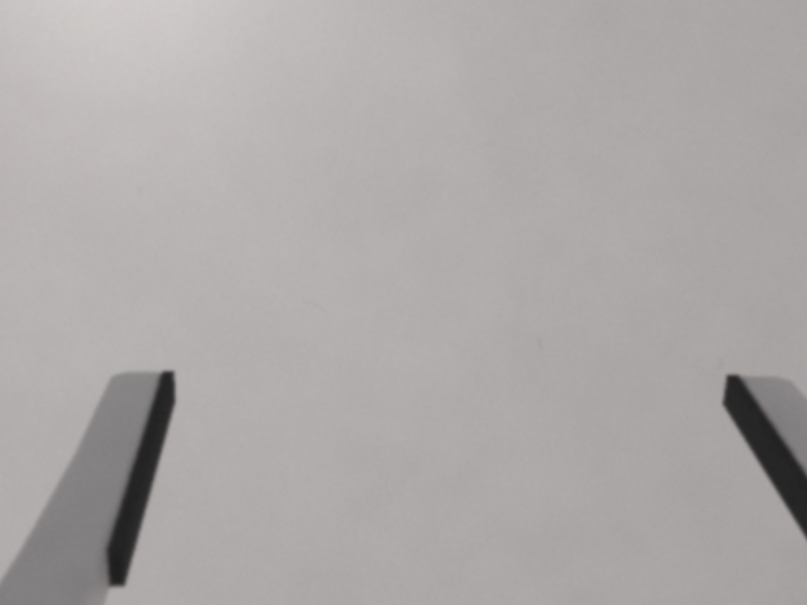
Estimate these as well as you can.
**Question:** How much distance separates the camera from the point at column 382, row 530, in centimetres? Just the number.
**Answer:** 39.7

